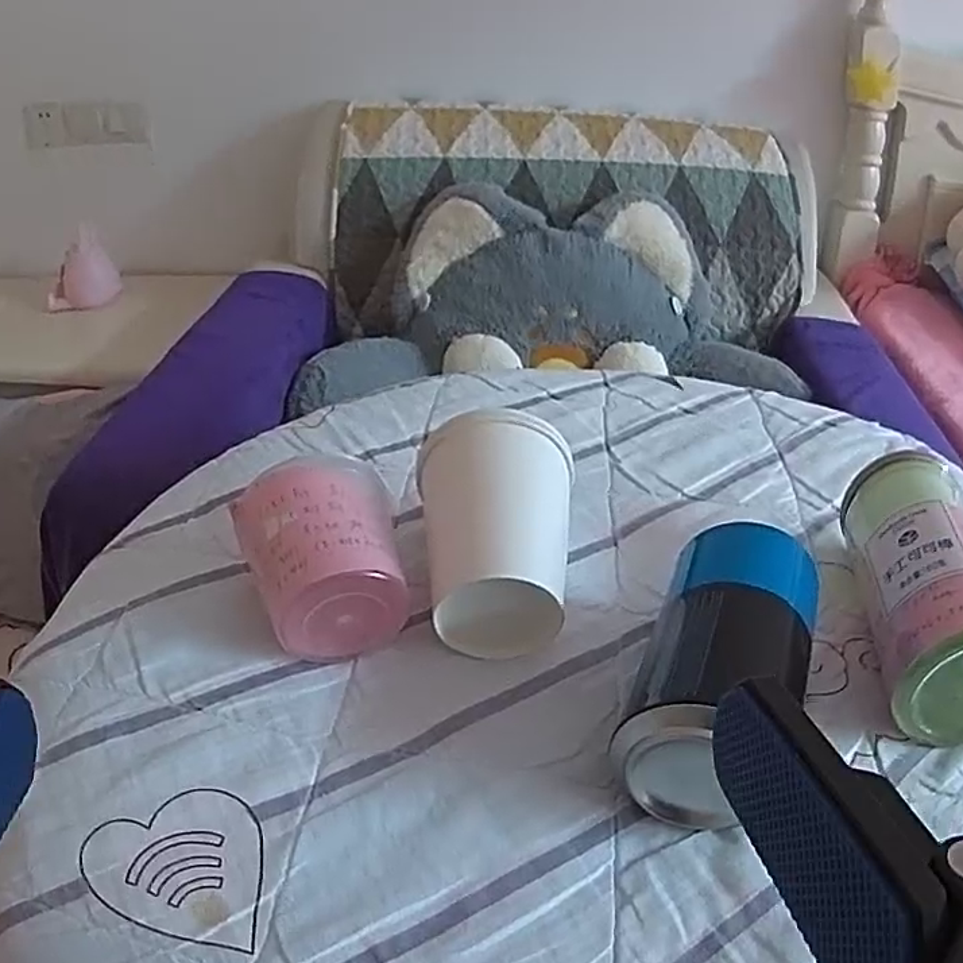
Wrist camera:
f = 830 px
the white paper cup at column 495, row 474 width (real) - 2.3 in.
longer object the white paper cup at column 495, row 474 vs the pink cup at column 316, row 522 - The white paper cup.
distance between the headboard at column 915, row 96 and the white paper cup at column 495, row 474 - 46.1 in.
width across the pink cup at column 316, row 522 - 2.3 in.
the pink cup at column 316, row 522 distance from lens - 13.0 in.
deeper object, the headboard at column 915, row 96 vs the white paper cup at column 495, row 474 - The headboard.
